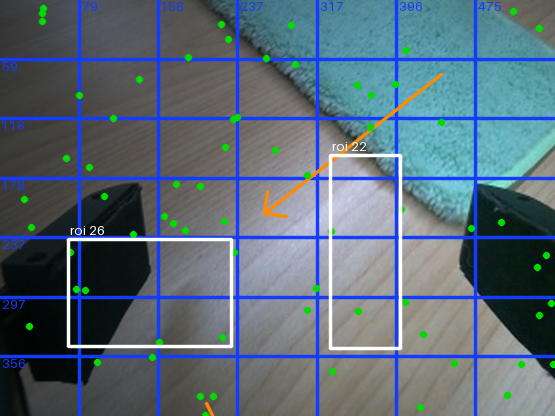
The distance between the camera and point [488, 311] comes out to 132 mm.
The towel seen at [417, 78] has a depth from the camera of 174 mm.
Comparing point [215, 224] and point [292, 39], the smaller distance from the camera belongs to point [215, 224].
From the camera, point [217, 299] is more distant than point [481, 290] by 37 mm.
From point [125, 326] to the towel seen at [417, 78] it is 160 mm.
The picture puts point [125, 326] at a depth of 122 mm.
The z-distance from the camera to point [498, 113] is 168 mm.
